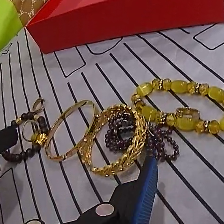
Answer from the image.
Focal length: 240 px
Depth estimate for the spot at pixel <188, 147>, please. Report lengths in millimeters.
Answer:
160 millimeters
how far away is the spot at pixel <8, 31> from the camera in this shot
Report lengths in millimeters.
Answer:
436 millimeters
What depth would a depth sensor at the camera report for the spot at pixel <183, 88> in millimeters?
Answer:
188 millimeters
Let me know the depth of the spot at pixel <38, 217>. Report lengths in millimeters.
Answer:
180 millimeters
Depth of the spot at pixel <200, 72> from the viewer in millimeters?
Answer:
194 millimeters
